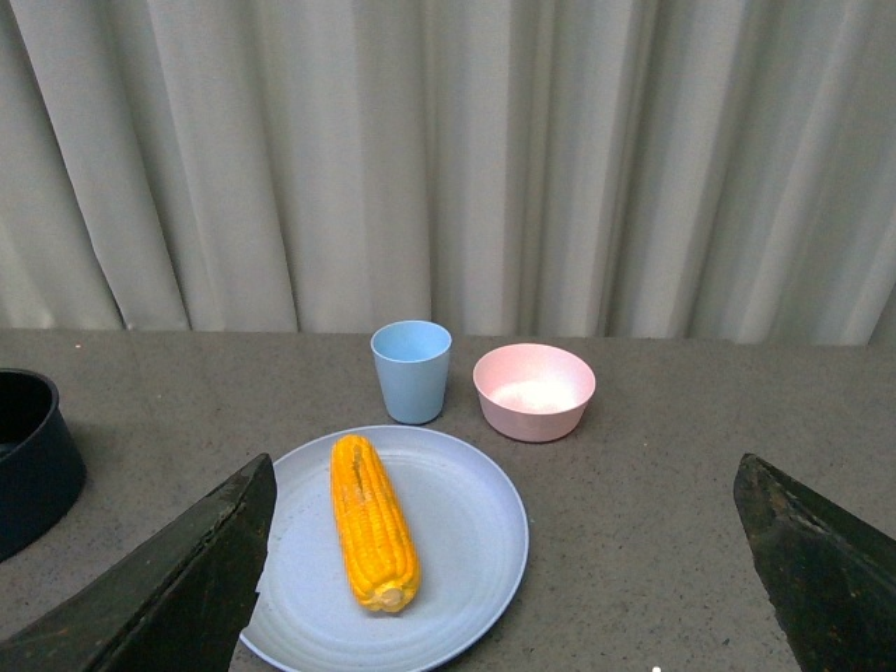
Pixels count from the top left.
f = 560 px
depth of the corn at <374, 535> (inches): 14.7
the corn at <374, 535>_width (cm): 4.5
